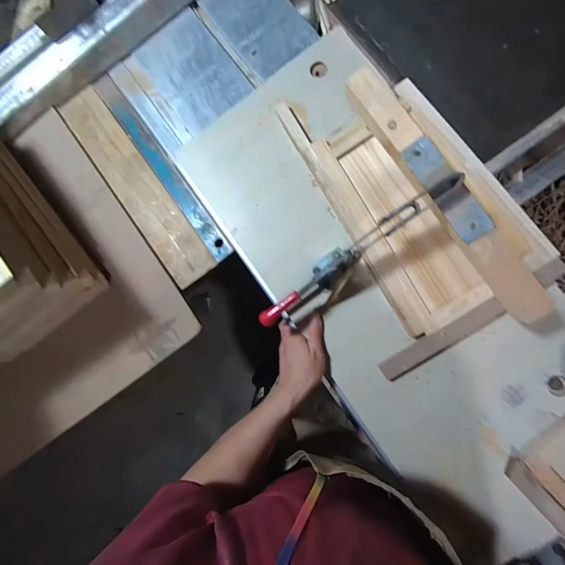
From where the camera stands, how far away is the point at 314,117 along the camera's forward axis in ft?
1.781

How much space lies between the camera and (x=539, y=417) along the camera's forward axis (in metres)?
0.484

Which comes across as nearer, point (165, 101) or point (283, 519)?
point (283, 519)

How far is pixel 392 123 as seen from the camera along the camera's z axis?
0.428 metres

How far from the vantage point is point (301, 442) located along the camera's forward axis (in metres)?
0.692

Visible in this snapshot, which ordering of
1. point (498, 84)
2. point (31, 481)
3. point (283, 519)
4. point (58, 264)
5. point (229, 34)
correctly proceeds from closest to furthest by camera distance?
point (283, 519) < point (58, 264) < point (498, 84) < point (229, 34) < point (31, 481)

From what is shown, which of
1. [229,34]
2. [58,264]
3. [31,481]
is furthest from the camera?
[31,481]

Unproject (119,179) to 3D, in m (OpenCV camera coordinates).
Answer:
(-0.326, -0.206, 0.589)

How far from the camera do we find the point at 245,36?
0.597 meters

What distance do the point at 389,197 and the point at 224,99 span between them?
381 mm

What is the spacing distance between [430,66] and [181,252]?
0.575 metres

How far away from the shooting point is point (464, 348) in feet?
1.608

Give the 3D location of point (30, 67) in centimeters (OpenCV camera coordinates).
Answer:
(-50.6, -43.2, 59.2)

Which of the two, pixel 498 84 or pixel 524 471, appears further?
pixel 498 84

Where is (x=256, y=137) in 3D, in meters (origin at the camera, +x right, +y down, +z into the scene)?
(-0.049, -0.269, 0.545)

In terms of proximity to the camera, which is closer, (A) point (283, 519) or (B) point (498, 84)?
(A) point (283, 519)

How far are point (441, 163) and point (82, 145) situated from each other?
677 mm

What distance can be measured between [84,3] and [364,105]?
0.566m

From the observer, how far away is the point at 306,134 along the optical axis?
1.740 feet

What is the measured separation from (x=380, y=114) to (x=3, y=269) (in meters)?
0.549

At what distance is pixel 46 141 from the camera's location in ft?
2.031

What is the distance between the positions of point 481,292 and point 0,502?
1606 millimetres

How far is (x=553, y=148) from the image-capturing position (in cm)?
55.4
